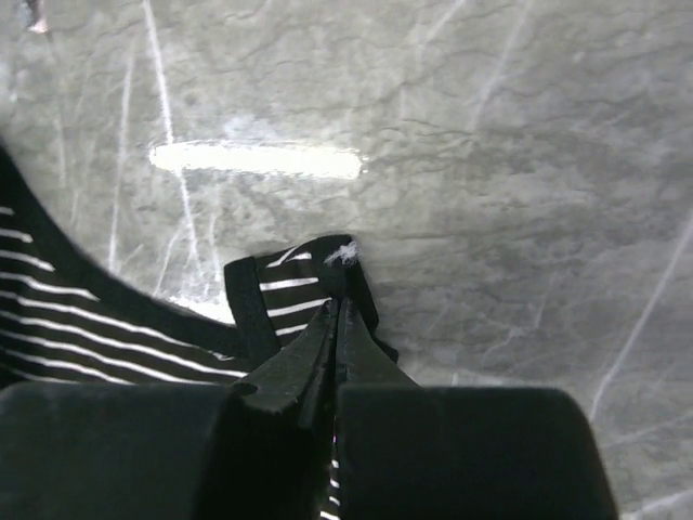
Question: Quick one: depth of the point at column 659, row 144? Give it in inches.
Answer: It's about 5.2in away.

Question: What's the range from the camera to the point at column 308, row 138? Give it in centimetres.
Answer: 15.0cm, roughly.

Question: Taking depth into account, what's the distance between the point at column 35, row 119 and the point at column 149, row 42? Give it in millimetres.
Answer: Around 60mm, point to point.

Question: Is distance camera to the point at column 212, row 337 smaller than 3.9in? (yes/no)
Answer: no

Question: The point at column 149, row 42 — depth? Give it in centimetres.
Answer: Its depth is about 15.1cm.

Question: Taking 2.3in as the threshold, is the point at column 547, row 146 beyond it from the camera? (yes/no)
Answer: yes

